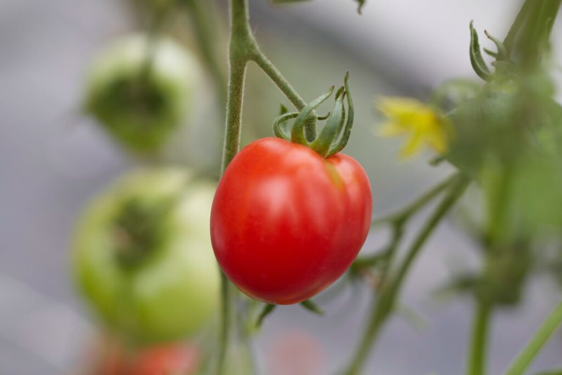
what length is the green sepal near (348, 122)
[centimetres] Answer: Estimated 2.5 centimetres.
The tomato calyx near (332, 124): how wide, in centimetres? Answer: Best guess: 2.5 centimetres.
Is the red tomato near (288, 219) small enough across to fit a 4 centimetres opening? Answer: no
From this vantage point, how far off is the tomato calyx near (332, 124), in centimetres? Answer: 30.0 centimetres.
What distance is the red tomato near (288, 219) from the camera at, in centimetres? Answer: 28.8 centimetres or so.
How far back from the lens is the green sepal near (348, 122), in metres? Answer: Its depth is about 0.305 metres.
